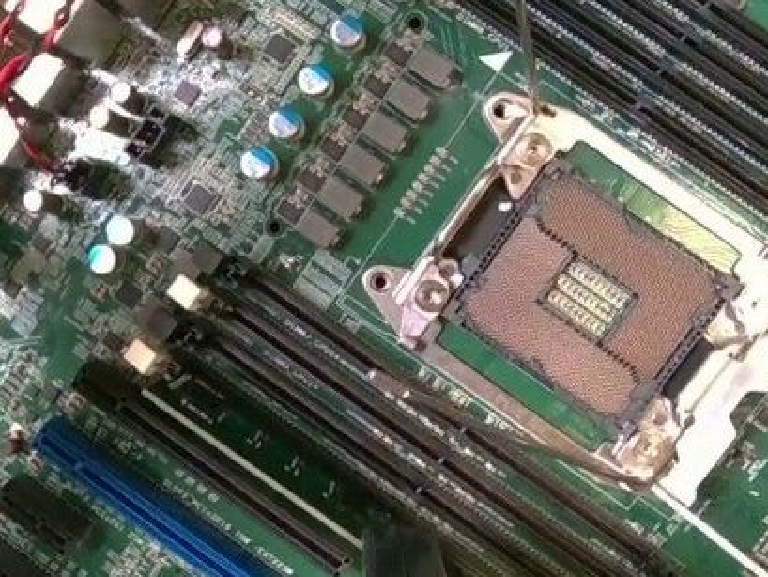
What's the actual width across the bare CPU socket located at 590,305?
around 5.9 cm
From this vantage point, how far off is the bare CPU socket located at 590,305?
around 19.6 cm
